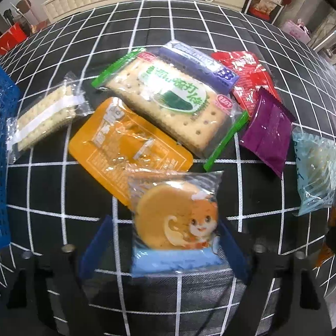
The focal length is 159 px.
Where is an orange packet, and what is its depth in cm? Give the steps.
Position in the image: (127, 150)
Opposite edges: (103, 186), (153, 125)
Apparent size = sqrt((153 - 103)**2 + (186 - 125)**2) = 79 px
True size ~ 5.8 cm
Depth = focal length * true size / apparent size = 159 * 5.8 / 79 = 11.7 cm
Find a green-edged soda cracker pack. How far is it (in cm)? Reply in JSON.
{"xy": [173, 103], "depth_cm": 10.9}
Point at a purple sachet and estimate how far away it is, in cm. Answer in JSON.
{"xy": [269, 129], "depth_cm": 11.2}
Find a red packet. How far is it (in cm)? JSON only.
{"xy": [248, 75], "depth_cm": 12.3}
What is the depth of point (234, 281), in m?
0.103
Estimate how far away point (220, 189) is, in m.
0.115
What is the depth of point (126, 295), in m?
0.101
